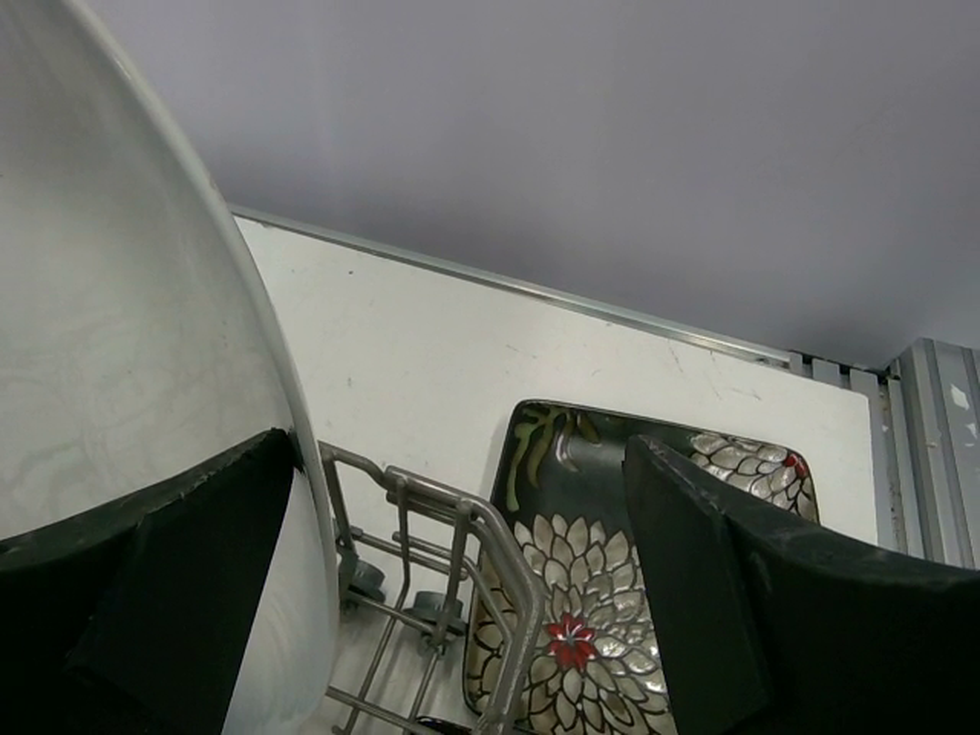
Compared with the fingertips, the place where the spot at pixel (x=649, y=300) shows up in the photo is higher.
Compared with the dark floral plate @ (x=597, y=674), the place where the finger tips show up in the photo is higher.
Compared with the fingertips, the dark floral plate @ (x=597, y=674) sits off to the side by 6.8 cm right.
